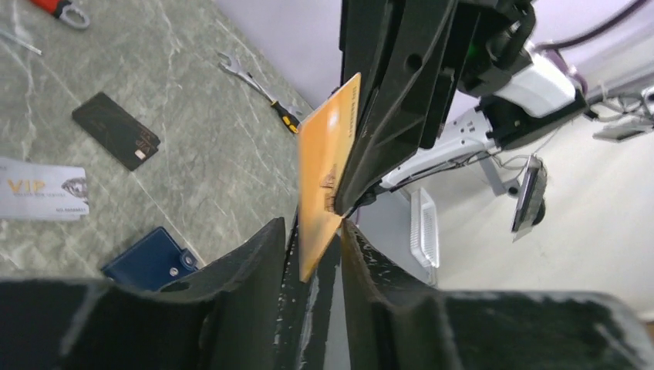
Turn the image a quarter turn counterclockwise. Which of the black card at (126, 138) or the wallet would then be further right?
the wallet
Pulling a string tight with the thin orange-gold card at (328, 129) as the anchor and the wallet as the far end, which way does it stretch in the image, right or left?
left
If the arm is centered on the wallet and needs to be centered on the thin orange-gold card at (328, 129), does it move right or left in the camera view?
right
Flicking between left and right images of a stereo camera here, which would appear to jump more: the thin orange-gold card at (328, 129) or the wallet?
the thin orange-gold card
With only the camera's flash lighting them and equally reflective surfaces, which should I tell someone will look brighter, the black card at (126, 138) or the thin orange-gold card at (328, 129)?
the thin orange-gold card
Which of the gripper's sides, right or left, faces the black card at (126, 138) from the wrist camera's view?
left
